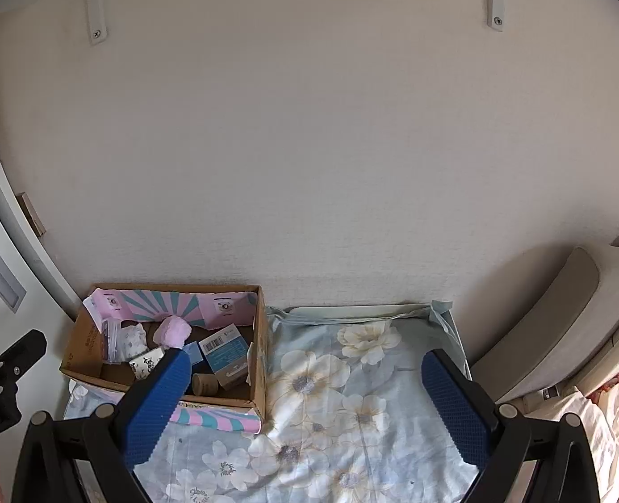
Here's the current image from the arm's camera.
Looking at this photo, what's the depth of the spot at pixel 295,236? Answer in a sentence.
The distance from the camera to the spot at pixel 295,236 is 0.361 m.
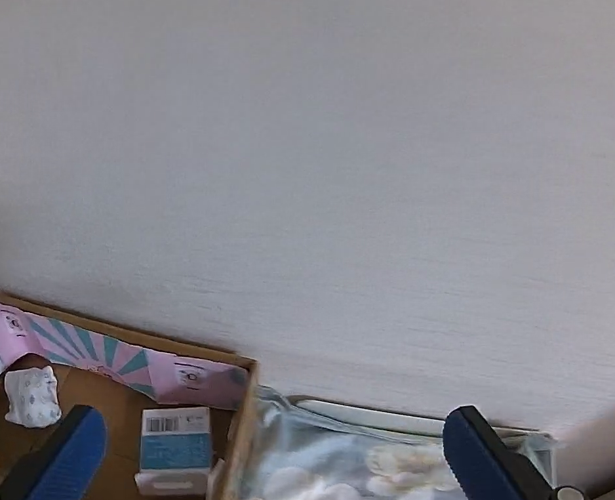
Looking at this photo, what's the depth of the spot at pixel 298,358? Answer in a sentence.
The distance from the camera to the spot at pixel 298,358 is 0.304 m.
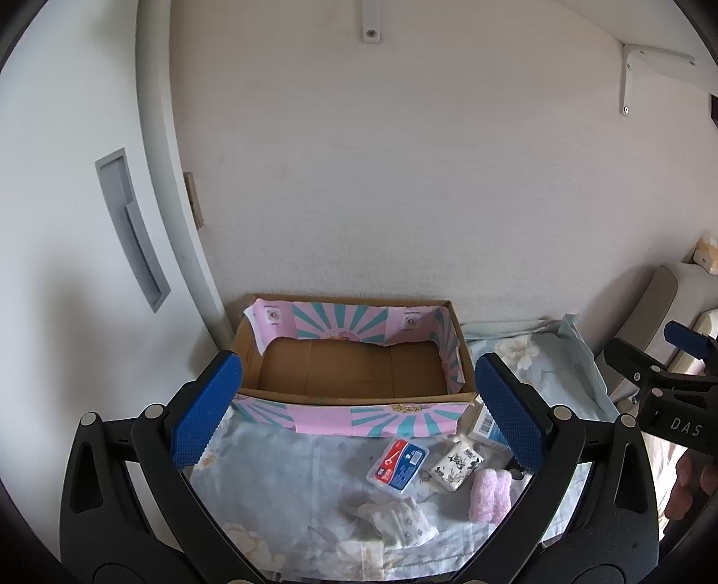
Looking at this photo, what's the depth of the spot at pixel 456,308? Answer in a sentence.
The distance from the camera to the spot at pixel 456,308 is 0.462 m.
